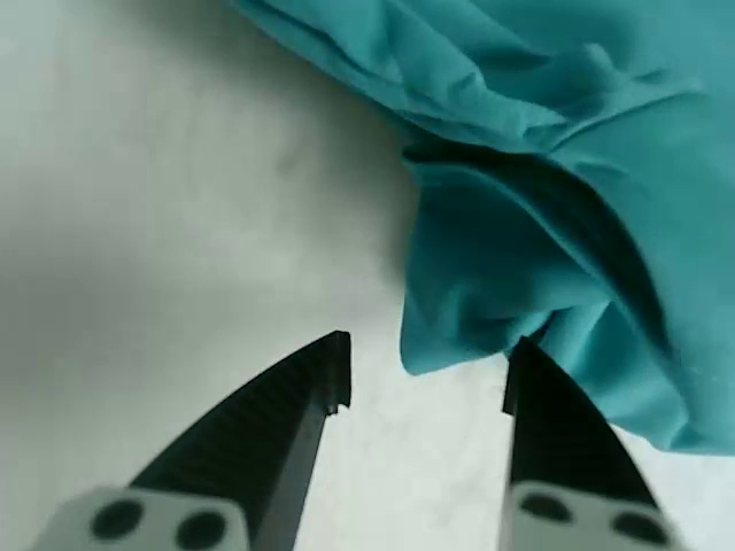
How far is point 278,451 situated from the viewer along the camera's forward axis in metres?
0.09

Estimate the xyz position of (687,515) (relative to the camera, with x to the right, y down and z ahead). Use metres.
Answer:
(0.102, 0.080, 0.172)

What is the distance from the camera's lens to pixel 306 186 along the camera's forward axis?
0.477ft

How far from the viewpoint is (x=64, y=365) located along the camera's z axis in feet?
0.49

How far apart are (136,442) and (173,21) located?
11.9cm

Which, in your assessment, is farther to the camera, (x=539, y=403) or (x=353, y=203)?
(x=353, y=203)

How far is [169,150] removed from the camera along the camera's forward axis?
0.14m

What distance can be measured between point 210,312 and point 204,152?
0.04 meters

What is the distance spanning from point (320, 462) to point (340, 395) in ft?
0.15

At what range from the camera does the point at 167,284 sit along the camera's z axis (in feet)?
0.48

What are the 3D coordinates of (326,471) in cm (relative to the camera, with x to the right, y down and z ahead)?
(-1.6, 6.0, 16.0)

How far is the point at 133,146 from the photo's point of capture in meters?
0.14

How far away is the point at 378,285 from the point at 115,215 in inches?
2.97

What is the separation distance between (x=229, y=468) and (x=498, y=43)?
0.399 ft

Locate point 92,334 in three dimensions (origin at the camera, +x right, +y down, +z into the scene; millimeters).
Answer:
(-82, 17, 148)

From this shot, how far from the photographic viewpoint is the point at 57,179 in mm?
141

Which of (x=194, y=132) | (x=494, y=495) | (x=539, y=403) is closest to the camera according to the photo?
(x=539, y=403)

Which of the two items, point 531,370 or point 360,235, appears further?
point 360,235

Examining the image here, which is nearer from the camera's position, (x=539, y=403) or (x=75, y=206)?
(x=539, y=403)

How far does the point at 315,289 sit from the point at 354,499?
68 mm

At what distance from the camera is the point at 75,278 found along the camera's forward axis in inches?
5.72

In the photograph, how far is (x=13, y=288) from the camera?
0.474 feet

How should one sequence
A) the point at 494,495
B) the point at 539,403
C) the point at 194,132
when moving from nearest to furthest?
the point at 539,403, the point at 194,132, the point at 494,495
